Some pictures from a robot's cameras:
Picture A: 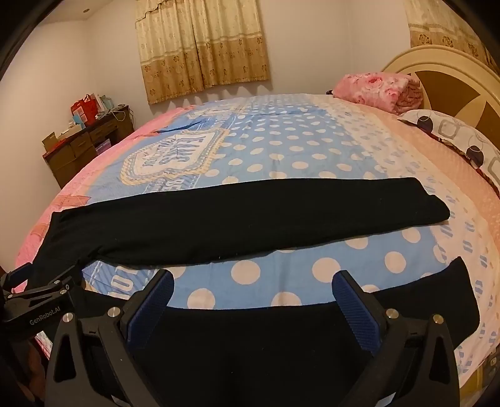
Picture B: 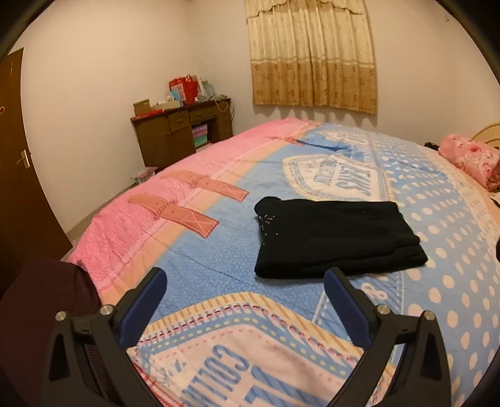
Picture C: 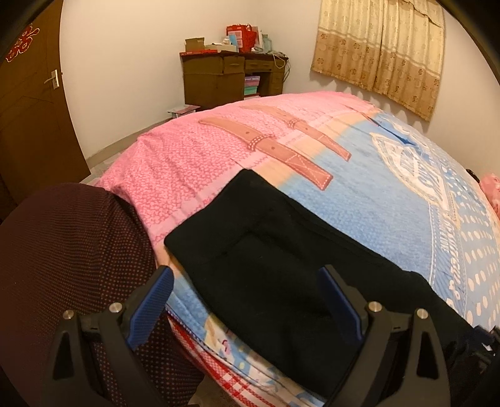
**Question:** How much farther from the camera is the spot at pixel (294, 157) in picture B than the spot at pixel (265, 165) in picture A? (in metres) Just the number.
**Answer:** 0.221

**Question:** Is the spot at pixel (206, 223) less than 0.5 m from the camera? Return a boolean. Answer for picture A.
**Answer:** true

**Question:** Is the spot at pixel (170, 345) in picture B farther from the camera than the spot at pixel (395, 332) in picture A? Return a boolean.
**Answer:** true

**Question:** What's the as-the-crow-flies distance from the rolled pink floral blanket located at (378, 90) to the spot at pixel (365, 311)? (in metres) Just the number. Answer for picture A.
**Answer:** 1.182

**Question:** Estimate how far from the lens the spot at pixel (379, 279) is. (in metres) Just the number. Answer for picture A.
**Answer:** 0.168

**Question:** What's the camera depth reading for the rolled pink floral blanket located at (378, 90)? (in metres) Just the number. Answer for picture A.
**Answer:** 0.724

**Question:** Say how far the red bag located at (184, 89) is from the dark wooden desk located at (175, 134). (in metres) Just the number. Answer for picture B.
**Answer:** 0.803

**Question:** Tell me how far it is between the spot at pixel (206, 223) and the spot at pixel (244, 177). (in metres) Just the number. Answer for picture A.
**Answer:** 0.129

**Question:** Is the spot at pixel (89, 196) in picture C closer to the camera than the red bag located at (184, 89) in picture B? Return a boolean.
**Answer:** true

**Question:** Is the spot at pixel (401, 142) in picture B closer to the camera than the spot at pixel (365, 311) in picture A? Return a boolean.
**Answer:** false

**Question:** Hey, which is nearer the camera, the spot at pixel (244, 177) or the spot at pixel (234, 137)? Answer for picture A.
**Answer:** spot at pixel (244, 177)

